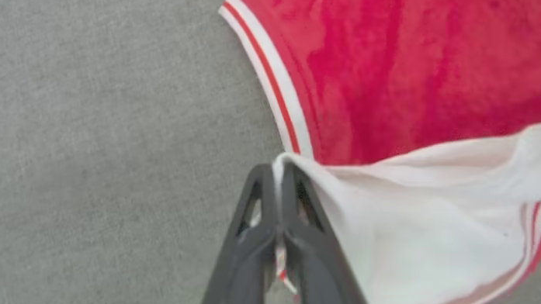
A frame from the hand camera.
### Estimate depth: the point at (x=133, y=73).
Looks like 0.232 m.

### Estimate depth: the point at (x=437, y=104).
Looks like 0.194 m.

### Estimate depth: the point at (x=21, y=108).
Looks like 0.240 m.

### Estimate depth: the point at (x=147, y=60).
Looks like 0.232 m.

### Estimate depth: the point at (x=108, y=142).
Looks like 0.228 m.

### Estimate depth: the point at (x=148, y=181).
Looks like 0.221 m.

